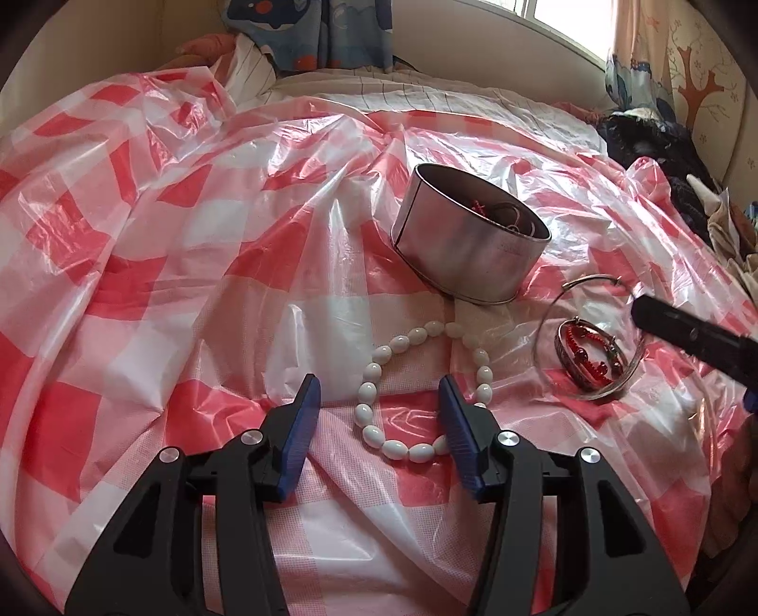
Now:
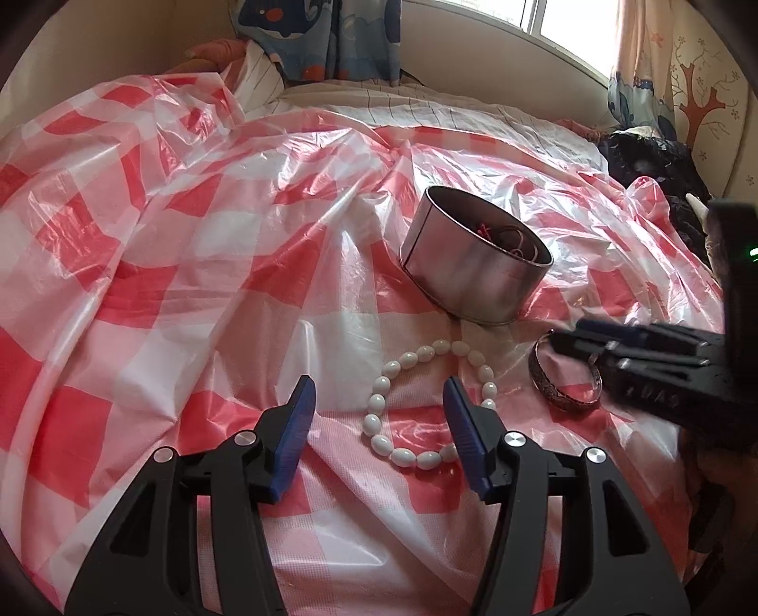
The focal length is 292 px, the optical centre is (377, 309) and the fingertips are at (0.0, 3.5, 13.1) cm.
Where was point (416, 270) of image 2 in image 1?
[407, 249]
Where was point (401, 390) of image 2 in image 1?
[393, 376]
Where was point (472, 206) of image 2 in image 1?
[466, 184]
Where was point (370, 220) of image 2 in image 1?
[360, 201]
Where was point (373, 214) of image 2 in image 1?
[362, 196]
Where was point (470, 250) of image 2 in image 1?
[464, 228]
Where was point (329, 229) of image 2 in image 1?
[317, 211]
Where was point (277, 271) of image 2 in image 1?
[262, 255]
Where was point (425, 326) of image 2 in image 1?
[417, 307]
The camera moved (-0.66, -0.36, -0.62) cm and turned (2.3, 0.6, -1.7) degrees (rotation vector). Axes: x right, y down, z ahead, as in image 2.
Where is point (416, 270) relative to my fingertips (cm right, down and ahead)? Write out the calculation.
Same point in image 1: (407, 249)
Lens distortion: too large to triangulate
Depth ≈ 17.5 cm
Right of the camera = (x - centre x) × depth / focal length = (416 - 377) × 17.5 / 292 = 2.3 cm
Down from the camera = (y - centre y) × depth / focal length = (270 - 309) × 17.5 / 292 = -2.3 cm
From the fingertips = (right, down, depth) - fingertips = (2.3, -2.3, 17.5) - (0.0, 3.5, 13.1) = (2.3, -5.8, 4.4) cm
Between the fingers? no
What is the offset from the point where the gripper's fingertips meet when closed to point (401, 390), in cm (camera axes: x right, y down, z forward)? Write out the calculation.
Same point in image 1: (393, 376)
Lens distortion: small
Without the rotation = (393, 376) rotated by (-2.3, -0.6, 1.7) degrees = (388, 389)
Parallax in x = 388 - 401 = -13 px
Pixels from centre = 388 - 377 = 11 px
Depth = (focal length × move right - pixels from centre × move ahead) / parallax = (292 × (-0.66) - 11 × (-0.62)) / (-13) = (-192.72 - (-6.82)) / (-13) = -185.9 / (-13) = 14.3 cm
Right of the camera = (x - centre x) × depth / focal length = (401 - 377) × 14.3 / 292 = 1.2 cm
Down from the camera = (y - centre y) × depth / focal length = (390 - 309) × 14.3 / 292 = 4.0 cm
From the fingertips = (right, down, depth) - fingertips = (1.2, 4.0, 14.3) - (0.0, 3.5, 13.1) = (1.2, 0.5, 1.2) cm
Between the fingers? maybe
